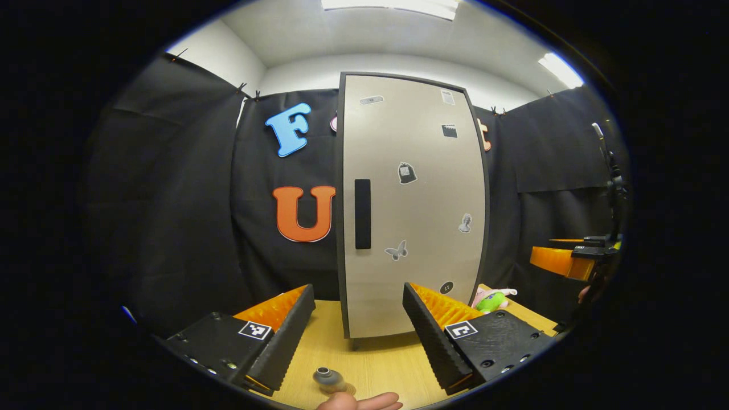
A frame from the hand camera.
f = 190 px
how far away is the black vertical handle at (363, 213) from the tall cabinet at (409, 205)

Estimated: 0.102 m.

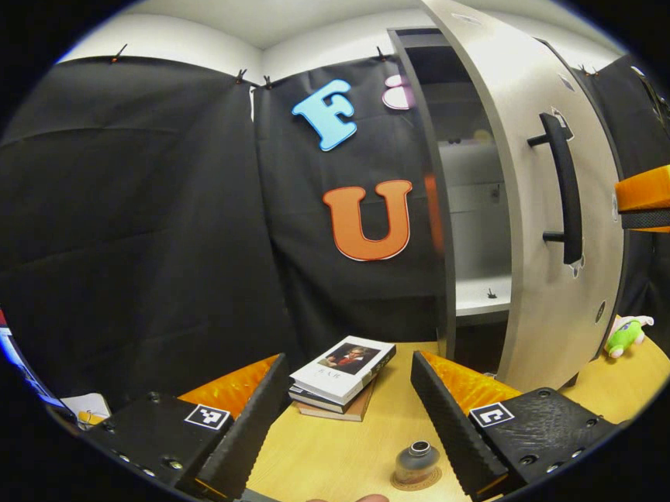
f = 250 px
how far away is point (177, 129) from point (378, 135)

Estimated: 0.710 m.

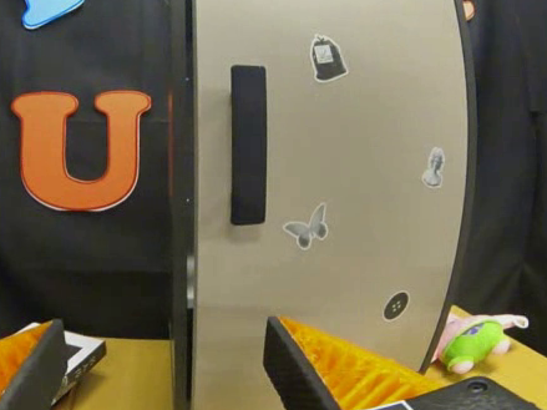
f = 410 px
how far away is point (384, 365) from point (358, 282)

Estimated: 0.344 m.

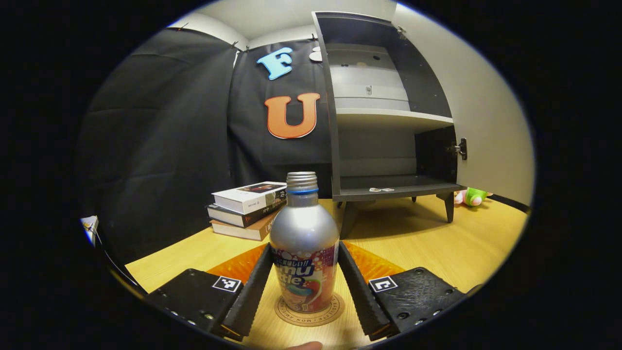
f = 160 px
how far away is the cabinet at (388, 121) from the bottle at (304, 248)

Estimated: 0.396 m.

